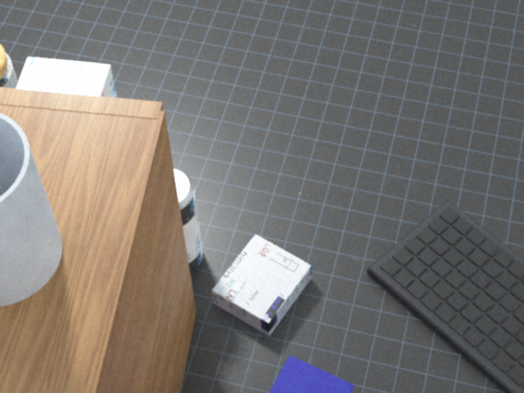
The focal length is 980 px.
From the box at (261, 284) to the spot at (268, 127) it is 23.4 centimetres.
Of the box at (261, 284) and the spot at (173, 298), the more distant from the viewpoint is the box at (261, 284).
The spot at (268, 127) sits 117.3 centimetres from the camera.
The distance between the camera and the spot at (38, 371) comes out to 63.6 centimetres.
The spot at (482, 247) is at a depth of 105.1 centimetres.
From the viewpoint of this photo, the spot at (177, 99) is 120.0 centimetres away.
